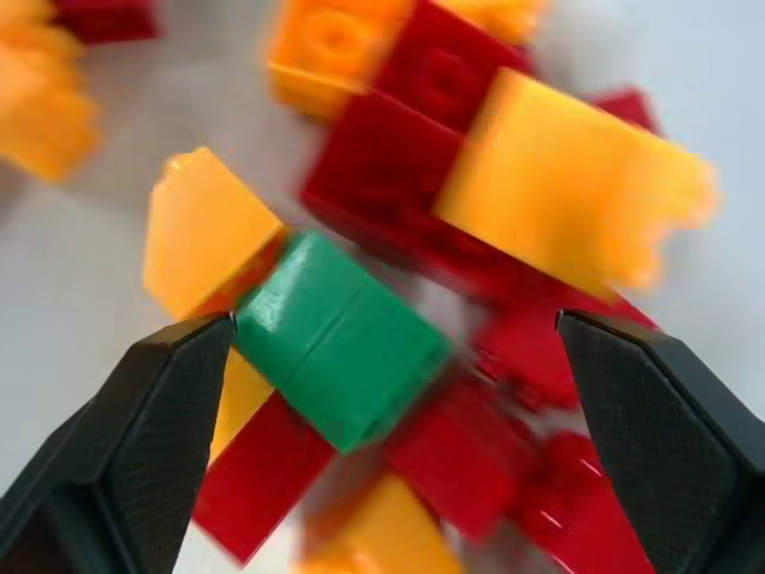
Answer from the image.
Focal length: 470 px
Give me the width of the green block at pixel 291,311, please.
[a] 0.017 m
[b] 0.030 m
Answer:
a
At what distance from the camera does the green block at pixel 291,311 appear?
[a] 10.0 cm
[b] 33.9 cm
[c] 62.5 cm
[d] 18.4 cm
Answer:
a
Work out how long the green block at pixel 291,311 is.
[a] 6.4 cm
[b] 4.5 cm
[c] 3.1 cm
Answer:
c
